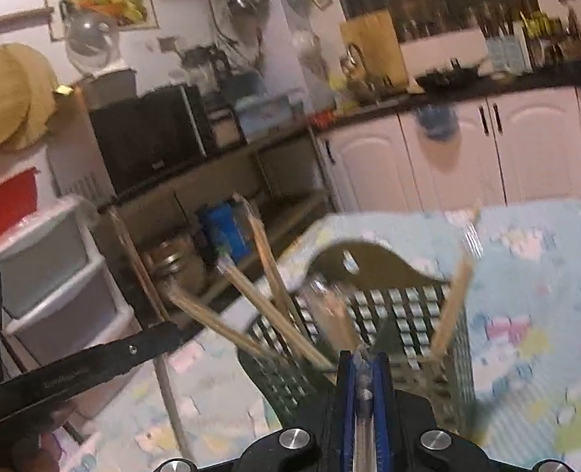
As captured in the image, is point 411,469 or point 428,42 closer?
point 411,469

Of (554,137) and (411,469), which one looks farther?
(554,137)

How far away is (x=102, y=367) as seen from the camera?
6.35 inches

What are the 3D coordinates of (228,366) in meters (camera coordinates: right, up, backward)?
(-0.085, -0.168, -0.478)

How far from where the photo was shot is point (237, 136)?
1380mm

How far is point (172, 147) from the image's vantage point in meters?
1.133

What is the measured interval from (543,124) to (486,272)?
1.267m

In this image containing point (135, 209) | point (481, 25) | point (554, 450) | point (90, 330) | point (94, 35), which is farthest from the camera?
point (481, 25)

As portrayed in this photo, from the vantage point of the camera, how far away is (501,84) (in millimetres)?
1355

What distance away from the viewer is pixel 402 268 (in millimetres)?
278

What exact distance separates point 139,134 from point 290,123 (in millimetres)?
894

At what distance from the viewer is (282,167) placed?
77.78 inches

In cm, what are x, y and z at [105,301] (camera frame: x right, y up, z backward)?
(-50.2, -16.0, -92.6)

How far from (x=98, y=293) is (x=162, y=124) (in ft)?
1.751

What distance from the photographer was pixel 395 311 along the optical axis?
0.295 m

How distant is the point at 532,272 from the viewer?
0.411m

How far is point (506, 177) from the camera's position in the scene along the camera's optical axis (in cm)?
147.9

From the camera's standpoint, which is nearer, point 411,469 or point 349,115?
point 411,469

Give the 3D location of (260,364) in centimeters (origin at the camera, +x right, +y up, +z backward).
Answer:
(-2.7, -10.2, -29.6)

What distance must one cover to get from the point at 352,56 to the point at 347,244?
5.849ft

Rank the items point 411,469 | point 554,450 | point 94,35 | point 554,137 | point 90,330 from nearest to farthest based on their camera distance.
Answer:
point 411,469, point 554,450, point 90,330, point 94,35, point 554,137

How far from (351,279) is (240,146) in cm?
116.6

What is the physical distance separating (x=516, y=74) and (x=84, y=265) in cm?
190.0
